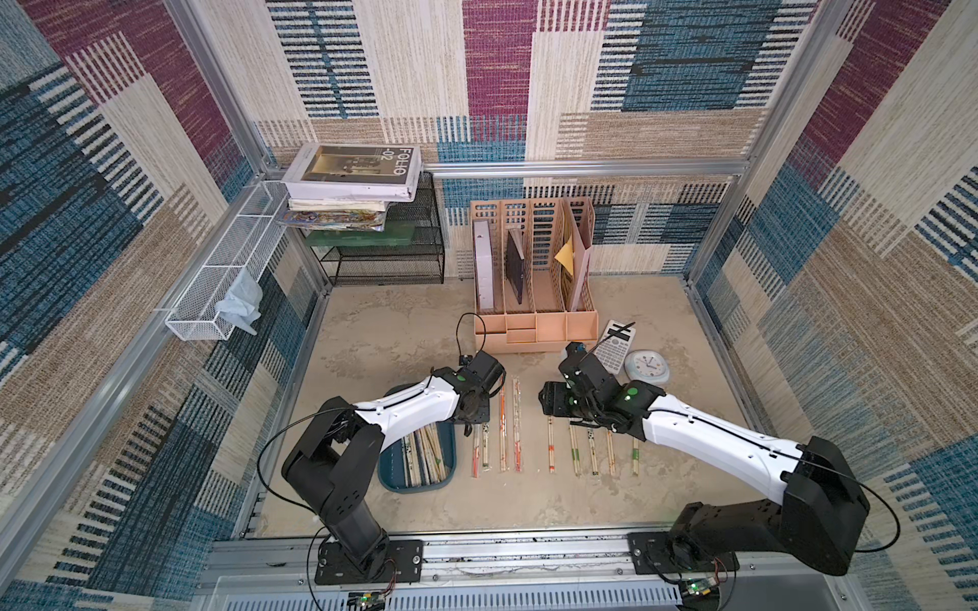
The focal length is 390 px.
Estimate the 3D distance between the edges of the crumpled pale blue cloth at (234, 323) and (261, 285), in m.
0.106
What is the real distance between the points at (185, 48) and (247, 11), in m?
0.140
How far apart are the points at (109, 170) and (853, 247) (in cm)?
124.1
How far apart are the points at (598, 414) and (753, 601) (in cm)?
49.5
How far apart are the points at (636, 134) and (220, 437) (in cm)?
114.4
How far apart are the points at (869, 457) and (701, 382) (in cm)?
34.8
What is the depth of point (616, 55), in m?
0.785
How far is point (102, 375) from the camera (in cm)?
56.0
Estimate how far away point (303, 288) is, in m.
1.174
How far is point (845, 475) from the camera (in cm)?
44.3
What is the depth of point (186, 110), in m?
0.728
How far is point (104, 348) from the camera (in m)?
0.566
